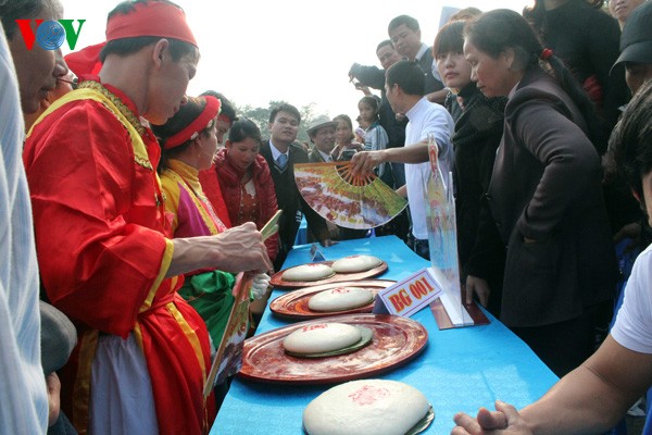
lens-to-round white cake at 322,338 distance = 196 centimetres
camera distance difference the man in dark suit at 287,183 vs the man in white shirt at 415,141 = 97 centimetres
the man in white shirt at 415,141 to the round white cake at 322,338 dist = 170 centimetres
